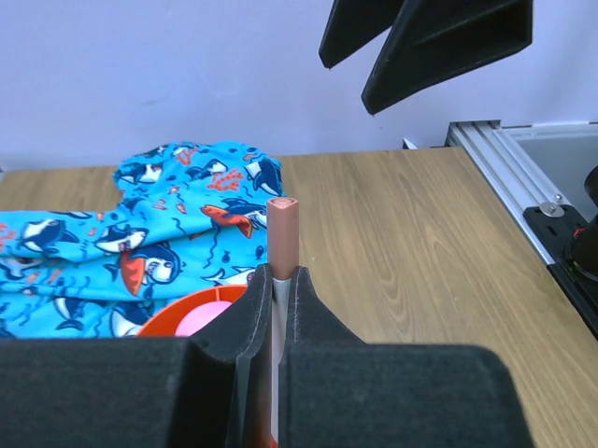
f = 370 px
Operator: What's the length of the vector from the point at x=462, y=211 to the brownish-pink triangular cap at x=284, y=224, in centimeters?
Robot: About 41.7 cm, straight-line.
Operator: I want to know how far the point at x=334, y=39 is from the point at x=161, y=210. Answer in centimeters.
Robot: It comes to 26.7 cm.
Operator: Quick one: the point at x=31, y=268 nearer the lens than the brownish-pink triangular cap at x=284, y=224? (Y/N)
Robot: N
Operator: what is distance of the point at x=99, y=293 to the camera
Answer in centimeters.
Robot: Looks like 36.5 cm.
Operator: Looking from the camera, how much further away is the point at x=462, y=211 than the point at x=534, y=370, in centimeters?
Robot: The point at x=462, y=211 is farther by 14.8 cm.
Operator: From this vantage point, how far off is the point at x=450, y=214, in centimeters?
Robot: Roughly 48.6 cm.
Operator: Depth reading at the point at x=161, y=210, in centimeters?
Robot: Roughly 40.5 cm.
